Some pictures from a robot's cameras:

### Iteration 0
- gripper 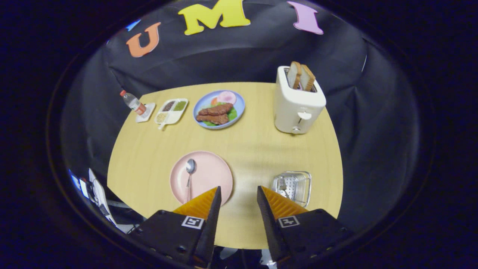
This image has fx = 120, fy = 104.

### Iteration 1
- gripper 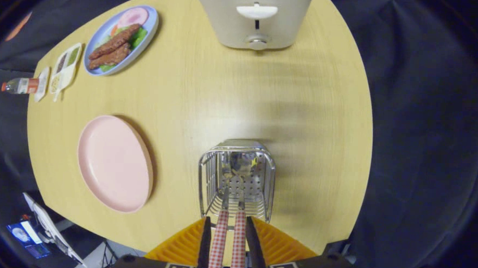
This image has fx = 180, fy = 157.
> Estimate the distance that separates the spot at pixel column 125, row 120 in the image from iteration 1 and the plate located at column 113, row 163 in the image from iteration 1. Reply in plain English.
roughly 0.101 m
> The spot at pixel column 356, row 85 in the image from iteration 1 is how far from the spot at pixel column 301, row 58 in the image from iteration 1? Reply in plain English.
Straight line: 0.118 m.
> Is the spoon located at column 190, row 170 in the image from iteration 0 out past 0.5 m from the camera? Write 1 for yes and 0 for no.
0
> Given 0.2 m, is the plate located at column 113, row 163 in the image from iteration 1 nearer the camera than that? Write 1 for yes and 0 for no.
0
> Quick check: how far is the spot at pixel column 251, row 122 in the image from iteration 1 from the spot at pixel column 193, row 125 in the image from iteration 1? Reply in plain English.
~0.092 m
